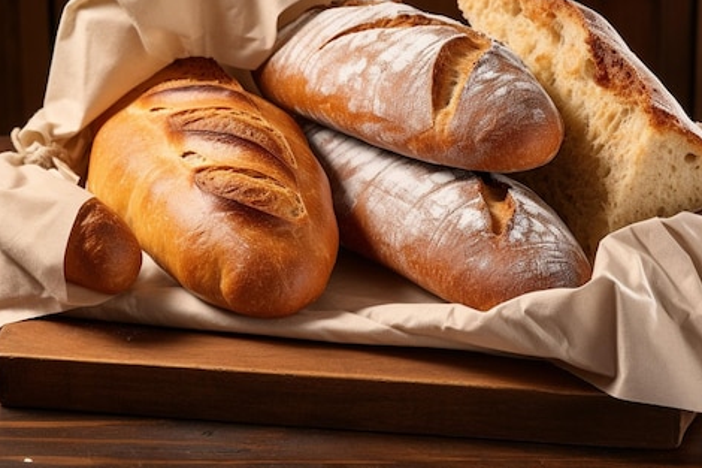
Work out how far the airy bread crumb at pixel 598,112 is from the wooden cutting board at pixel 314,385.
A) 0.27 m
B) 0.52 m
A

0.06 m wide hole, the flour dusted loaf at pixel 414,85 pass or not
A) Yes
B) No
B

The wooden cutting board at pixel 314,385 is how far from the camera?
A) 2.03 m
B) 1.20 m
B

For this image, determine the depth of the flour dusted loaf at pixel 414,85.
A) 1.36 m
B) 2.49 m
A

